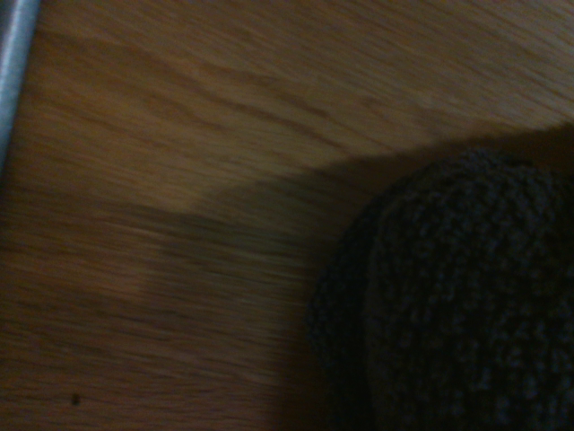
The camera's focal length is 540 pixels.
What's the straight distance from point (517, 66) over to point (21, 53) in inches?
Around 6.2 in.

For this image, determine the depth of point (517, 66). Give it in inches.
Around 7.2 in.

how far apart point (290, 321) and point (179, 102)
Give it in inches.
Around 3.0 in.

